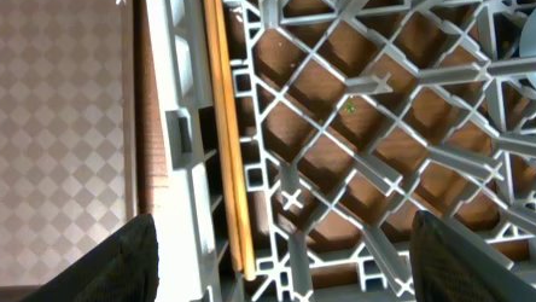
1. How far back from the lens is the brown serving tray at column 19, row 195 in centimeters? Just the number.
28.4
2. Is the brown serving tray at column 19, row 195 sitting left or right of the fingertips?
left
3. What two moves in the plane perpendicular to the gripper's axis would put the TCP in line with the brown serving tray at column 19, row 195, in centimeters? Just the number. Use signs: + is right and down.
[-19.6, 10.9]
